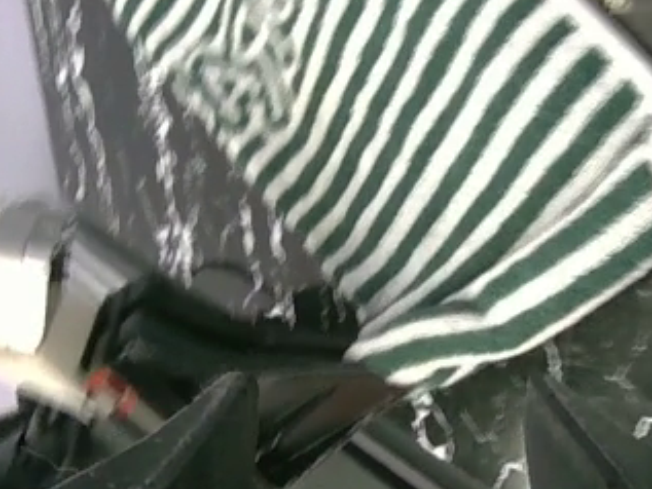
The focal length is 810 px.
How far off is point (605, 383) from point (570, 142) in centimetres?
9.5

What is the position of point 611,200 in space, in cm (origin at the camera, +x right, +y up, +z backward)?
(9.7, 1.5, -26.6)

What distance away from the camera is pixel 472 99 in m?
0.318

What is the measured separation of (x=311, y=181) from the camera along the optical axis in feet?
1.405

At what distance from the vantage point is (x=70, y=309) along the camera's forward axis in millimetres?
314

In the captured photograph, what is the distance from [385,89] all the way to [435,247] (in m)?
0.073

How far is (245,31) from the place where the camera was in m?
0.431

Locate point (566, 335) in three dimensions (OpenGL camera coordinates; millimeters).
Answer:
(96, -36, -313)

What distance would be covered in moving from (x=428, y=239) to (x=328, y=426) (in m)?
0.094

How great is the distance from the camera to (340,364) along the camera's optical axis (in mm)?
335

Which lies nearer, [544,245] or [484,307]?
[544,245]

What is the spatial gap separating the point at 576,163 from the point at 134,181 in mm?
423

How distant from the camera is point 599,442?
100mm

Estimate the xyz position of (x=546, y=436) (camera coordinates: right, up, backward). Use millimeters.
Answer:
(34, -29, -119)

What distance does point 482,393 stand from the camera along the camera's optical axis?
0.364 metres

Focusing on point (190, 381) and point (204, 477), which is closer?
point (204, 477)

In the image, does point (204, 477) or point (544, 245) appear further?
point (544, 245)

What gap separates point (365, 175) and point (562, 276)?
5.16 inches

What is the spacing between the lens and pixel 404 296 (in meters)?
0.380

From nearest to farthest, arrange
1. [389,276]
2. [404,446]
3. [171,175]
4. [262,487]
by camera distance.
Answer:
[262,487] < [389,276] < [404,446] < [171,175]

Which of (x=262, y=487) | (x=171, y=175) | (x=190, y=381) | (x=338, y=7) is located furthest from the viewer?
(x=171, y=175)

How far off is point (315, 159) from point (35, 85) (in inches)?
17.89

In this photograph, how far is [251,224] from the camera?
1.643 ft
